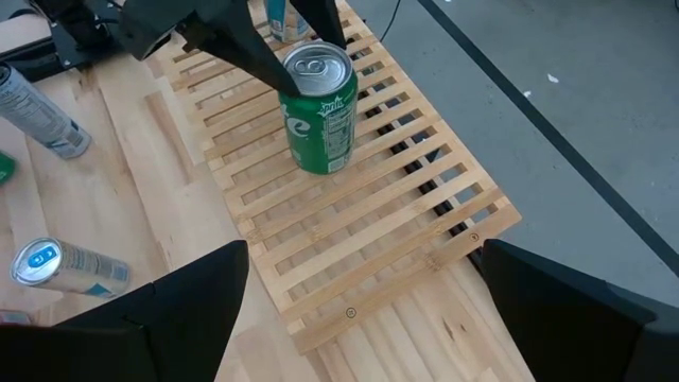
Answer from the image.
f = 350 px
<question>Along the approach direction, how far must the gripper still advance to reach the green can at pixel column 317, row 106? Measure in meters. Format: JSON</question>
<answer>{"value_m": 0.174}</answer>
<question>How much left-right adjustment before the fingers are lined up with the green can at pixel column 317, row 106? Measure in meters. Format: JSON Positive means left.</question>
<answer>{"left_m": 0.026}</answer>
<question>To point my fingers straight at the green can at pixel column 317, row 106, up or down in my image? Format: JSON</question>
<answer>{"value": "up"}</answer>
